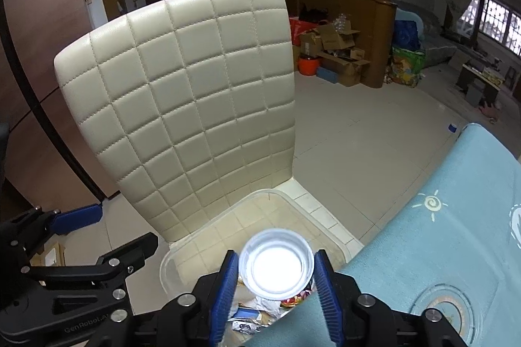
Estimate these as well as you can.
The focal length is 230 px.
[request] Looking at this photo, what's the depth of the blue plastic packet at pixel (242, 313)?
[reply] roughly 41.8cm
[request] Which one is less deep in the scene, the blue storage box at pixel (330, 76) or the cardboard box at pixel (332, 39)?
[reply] the cardboard box
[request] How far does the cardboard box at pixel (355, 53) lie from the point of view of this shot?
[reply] roughly 163.4cm
